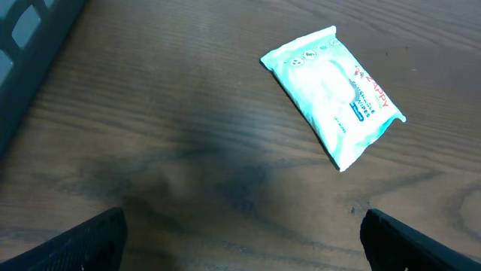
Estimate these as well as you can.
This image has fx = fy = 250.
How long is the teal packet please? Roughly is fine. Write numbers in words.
Twelve centimetres
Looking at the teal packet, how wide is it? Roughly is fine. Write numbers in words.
Six centimetres
